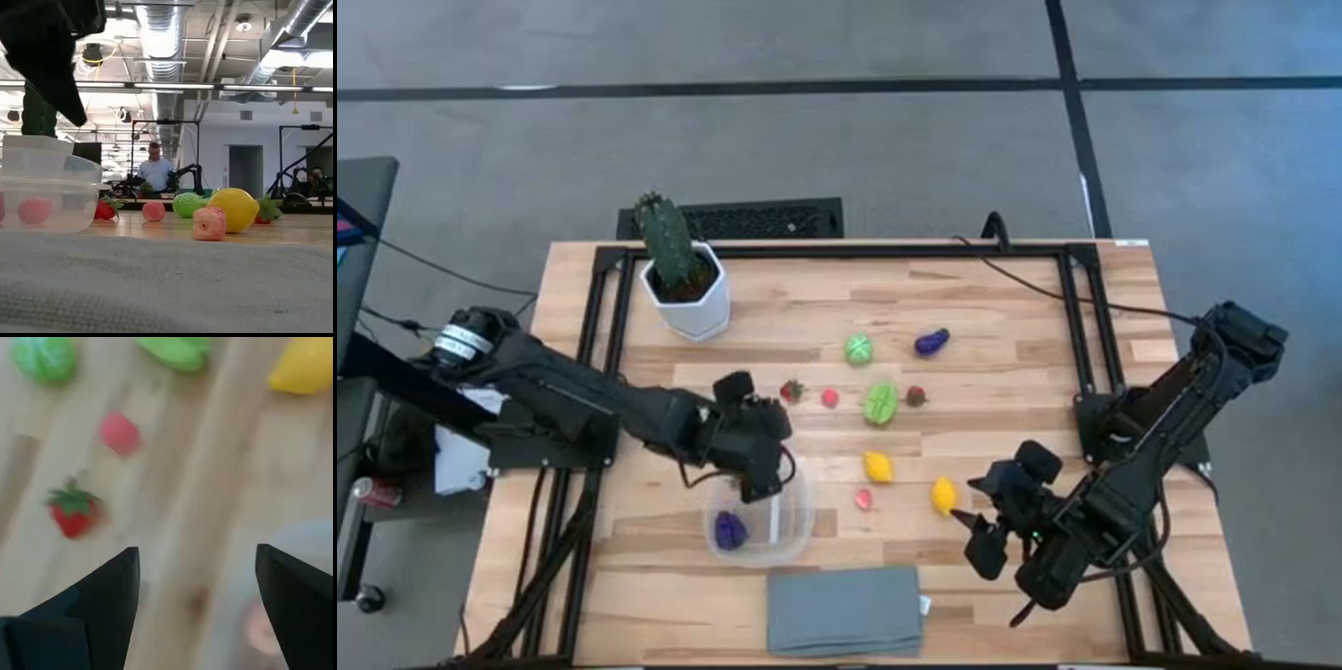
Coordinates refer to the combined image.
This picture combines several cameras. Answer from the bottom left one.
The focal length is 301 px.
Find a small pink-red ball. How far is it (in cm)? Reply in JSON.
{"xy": [119, 432], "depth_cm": 22.9}
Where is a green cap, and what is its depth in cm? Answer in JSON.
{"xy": [72, 511], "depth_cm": 21.3}
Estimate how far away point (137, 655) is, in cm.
21.1
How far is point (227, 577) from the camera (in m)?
0.212
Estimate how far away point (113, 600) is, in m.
0.073
